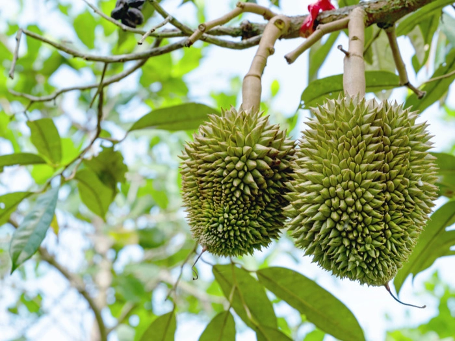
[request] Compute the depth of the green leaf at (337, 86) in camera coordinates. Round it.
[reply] 91 cm
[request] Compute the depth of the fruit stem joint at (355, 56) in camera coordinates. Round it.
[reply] 78 cm
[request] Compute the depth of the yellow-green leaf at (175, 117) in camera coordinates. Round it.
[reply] 102 cm
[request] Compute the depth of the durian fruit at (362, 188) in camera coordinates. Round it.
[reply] 72 cm
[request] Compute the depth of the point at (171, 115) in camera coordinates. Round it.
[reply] 102 cm
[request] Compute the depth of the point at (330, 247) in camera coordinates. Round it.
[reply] 73 cm
